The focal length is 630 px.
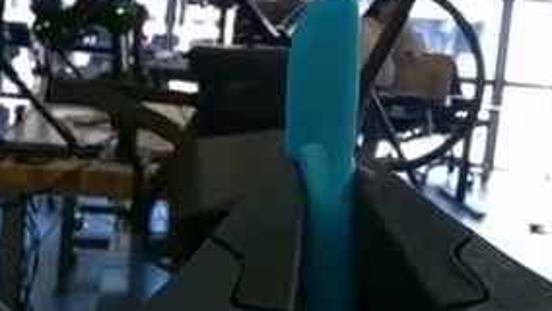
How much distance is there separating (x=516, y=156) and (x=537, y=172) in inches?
8.01

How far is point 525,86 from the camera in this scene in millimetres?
4744

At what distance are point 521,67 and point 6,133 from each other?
396.6 centimetres

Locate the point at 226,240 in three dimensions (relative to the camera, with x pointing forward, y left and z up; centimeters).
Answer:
(7.8, 0.6, -1.0)

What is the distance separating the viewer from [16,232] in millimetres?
1618

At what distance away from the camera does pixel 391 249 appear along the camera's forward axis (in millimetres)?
78

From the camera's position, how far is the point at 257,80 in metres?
0.218

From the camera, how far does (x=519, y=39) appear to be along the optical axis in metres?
4.703

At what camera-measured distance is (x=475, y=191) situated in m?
4.711

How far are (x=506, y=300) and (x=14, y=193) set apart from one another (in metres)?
1.640

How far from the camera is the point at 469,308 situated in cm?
6.3

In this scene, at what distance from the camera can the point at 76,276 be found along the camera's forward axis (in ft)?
8.917

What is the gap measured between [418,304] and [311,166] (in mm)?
34

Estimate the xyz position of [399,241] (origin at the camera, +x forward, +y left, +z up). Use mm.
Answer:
(77, -15, -10)

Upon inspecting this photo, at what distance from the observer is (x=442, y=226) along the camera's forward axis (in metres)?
0.081

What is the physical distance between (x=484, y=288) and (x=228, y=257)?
1.08 inches

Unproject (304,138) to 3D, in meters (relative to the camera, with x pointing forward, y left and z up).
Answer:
(0.102, -0.004, 0.003)
